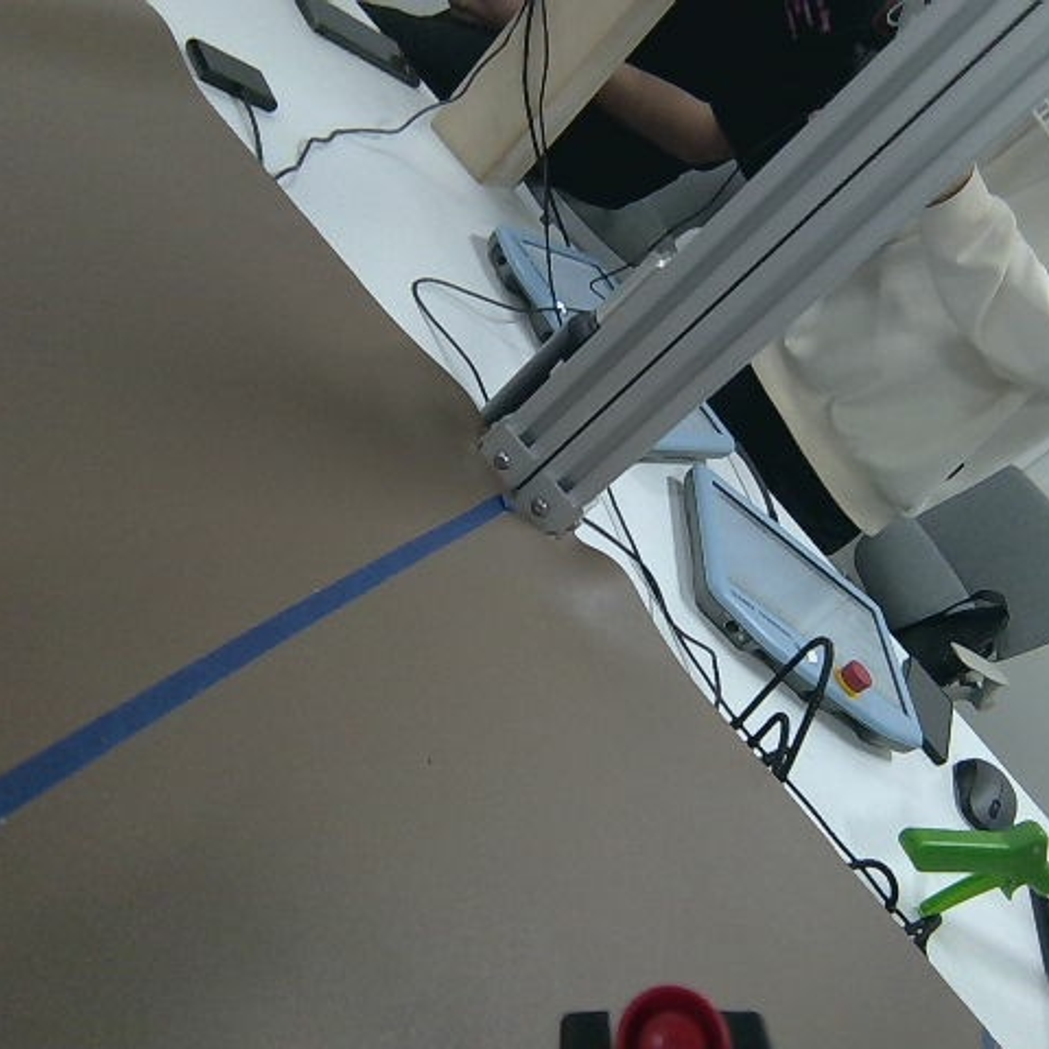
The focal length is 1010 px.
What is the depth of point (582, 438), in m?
0.536
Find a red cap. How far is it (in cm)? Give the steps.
Position in the image: (669, 1017)
Edge pixels: (621, 1017), (722, 1017)
Span in the image = 722 - 621 = 101 px
Real span ≈ 1.6 cm
Distance from the camera = focal length × real span / span in the image = 1010 × 1.6 / 101 = 16.0 cm
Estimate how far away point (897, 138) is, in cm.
44.8
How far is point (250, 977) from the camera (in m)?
0.285
